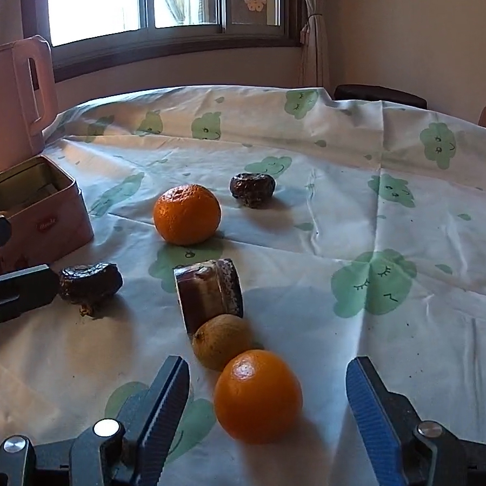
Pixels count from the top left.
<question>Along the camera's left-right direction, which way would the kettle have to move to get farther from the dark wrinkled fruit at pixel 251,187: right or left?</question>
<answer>left</answer>
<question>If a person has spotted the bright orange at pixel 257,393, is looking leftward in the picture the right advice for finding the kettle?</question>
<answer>yes</answer>
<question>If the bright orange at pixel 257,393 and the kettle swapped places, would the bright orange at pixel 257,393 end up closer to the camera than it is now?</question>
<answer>no</answer>
